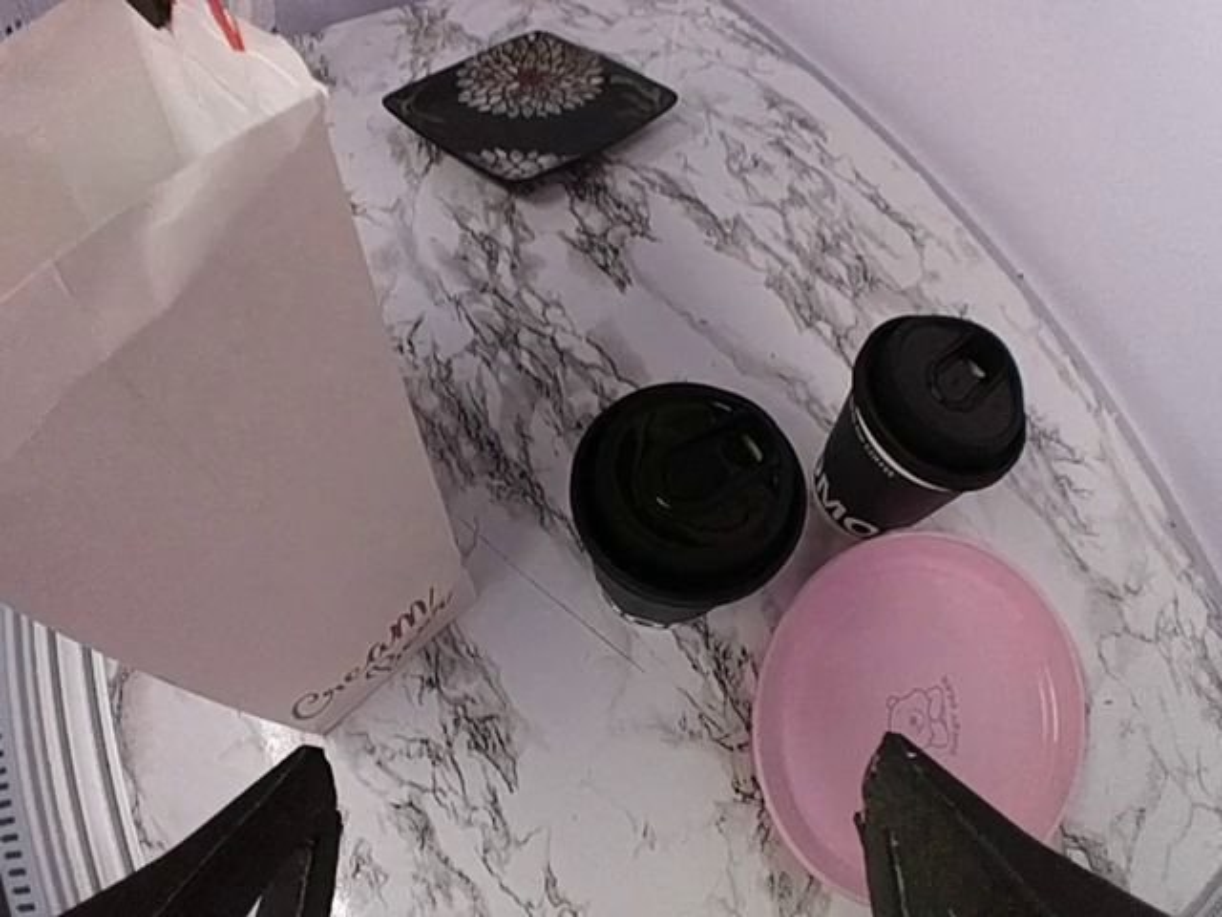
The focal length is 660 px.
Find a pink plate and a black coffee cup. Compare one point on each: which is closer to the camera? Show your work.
Pink plate: pixel (919, 639), depth ≈ 31.8 cm
Black coffee cup: pixel (684, 486), depth ≈ 22.7 cm
Compare the depths: 22.7 < 31.8
Answer: black coffee cup
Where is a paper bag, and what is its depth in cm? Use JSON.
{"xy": [222, 514], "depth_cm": 15.0}
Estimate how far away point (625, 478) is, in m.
0.229
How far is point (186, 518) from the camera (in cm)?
13.9
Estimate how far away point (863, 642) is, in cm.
31.7
